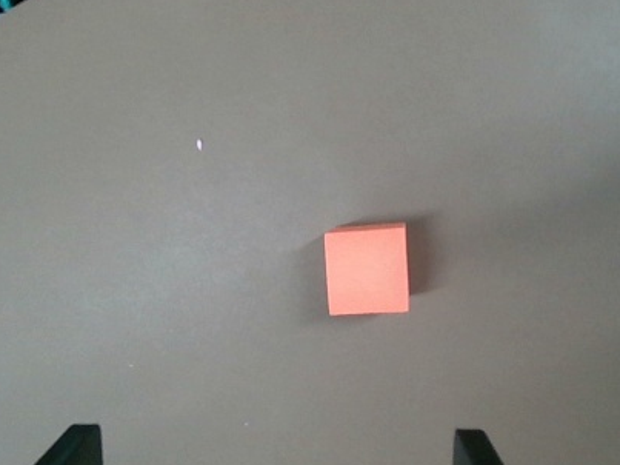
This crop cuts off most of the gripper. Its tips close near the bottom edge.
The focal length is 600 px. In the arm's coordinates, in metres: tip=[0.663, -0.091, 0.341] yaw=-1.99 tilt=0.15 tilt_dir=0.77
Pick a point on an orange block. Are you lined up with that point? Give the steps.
Orange block: at (366, 270)
Where the gripper would land: (358, 305)
Offset right in the image: about 0.007 m
Offset up in the image: about 0.026 m
Image right, in the arm's axes = (cos(yaw), sin(yaw)) = (cos(-1.99), sin(-1.99)) = (-0.407, -0.913)
Image up, in the arm's axes = (-sin(yaw), cos(yaw)) = (0.913, -0.407)
Move = offset right * image right + offset up * image up = 0.007 * (-0.407, -0.913) + 0.026 * (0.913, -0.407) = (0.021, -0.017) m
Target = tip + move = (0.663, -0.091) + (0.021, -0.017) = (0.684, -0.108) m
Distance to move = sqrt(0.021^2 + (-0.017)^2) = 0.027 m
Lined up (within 0.02 m)? 0.027 >= 0.02, so no
